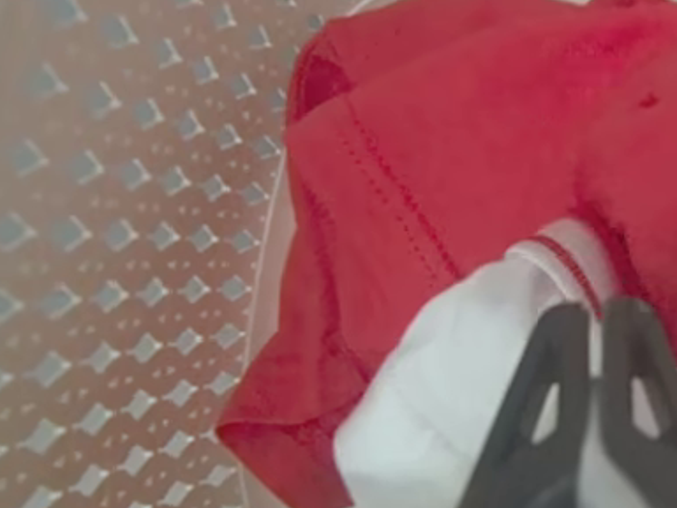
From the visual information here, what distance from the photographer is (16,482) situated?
0.597 feet

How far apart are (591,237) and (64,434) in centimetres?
11.3

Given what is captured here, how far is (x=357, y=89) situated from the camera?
201 millimetres

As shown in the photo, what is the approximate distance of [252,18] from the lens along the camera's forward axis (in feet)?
0.696

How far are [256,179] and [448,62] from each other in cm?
7.1

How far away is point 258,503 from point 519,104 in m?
0.130

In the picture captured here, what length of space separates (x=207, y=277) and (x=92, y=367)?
0.133ft

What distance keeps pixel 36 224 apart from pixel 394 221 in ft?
0.213

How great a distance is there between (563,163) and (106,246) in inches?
3.70

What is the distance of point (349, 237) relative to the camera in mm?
203

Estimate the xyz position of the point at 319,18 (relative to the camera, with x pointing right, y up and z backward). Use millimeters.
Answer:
(-4, 58, -227)

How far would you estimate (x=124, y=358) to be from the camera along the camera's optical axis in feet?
0.684

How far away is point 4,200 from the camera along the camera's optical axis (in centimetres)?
16.9

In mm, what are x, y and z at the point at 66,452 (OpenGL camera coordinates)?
(-52, -40, -195)

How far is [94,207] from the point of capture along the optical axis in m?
0.192

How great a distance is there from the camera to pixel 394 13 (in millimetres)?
215

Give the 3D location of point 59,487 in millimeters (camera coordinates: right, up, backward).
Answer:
(-52, -46, -192)

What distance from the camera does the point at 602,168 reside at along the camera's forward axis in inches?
5.77
